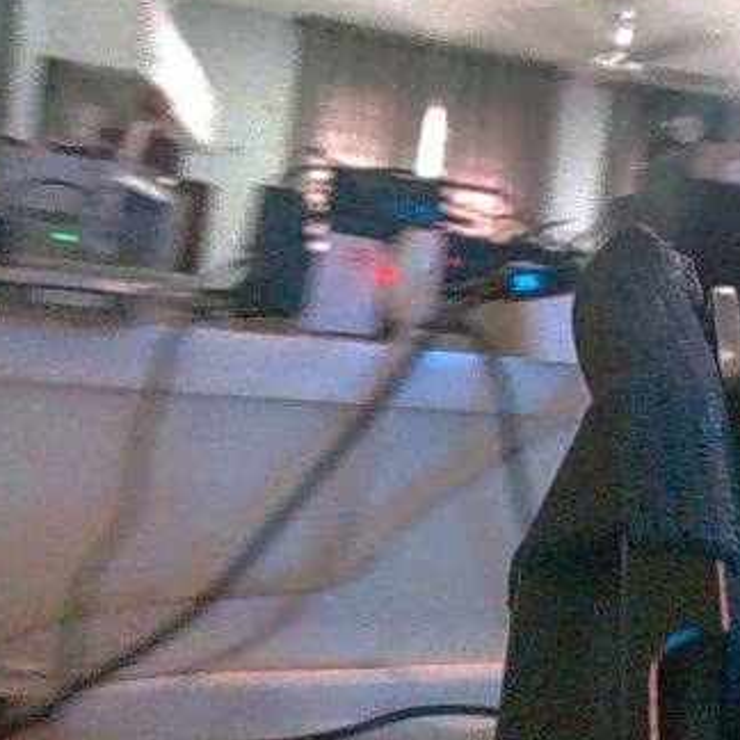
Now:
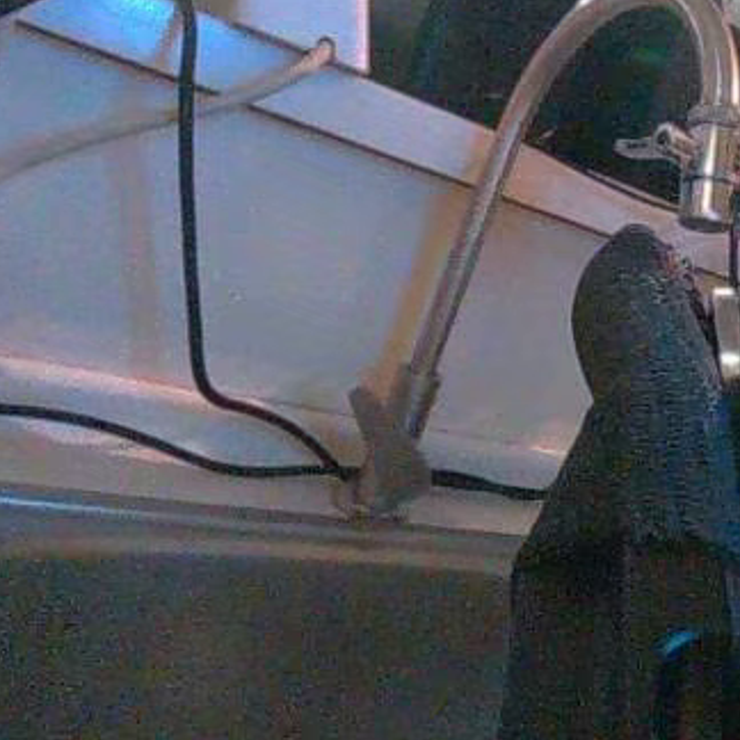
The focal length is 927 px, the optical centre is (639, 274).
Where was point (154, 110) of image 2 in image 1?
[485, 444]
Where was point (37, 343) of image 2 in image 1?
[435, 651]
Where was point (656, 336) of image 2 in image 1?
on the gripper
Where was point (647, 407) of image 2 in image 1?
on the gripper
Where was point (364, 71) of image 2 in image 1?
hidden
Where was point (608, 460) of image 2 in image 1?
on the gripper
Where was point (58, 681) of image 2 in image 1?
out of view
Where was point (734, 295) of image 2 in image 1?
on the gripper
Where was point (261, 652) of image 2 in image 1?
out of view
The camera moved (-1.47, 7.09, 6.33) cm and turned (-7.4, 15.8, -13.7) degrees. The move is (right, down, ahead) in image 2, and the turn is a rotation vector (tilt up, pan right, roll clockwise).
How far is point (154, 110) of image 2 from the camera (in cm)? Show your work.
Same point in image 1: (485, 444)
Lens distortion: small
Without the rotation = (485, 444) rotated by (7.4, -15.8, 13.7) degrees = (183, 256)
Parallax in y = 256 - 110 = 146 px
Pixels from centre = 256 - 274 = -18 px
Depth = (focal length * move down - pixels from centre * move ahead) / parallax = (927 * 7.09 - (-18) * 6.33) / 146 = (6572.43 - (-113.94)) / 146 = 6686.37 / 146 = 45.8 cm
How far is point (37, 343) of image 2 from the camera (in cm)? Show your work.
Same point in image 1: (435, 651)
Lens distortion: small
Without the rotation = (435, 651) rotated by (7.4, -15.8, 13.7) degrees = (79, 459)
Parallax in y = 459 - 343 = 116 px
Pixels from centre = 459 - 274 = 185 px
Depth = (focal length * move down - pixels from centre * move ahead) / parallax = (927 * 7.09 - 185 * 6.33) / 116 = (6572.43 - 1171.05) / 116 = 5401.38 / 116 = 46.6 cm
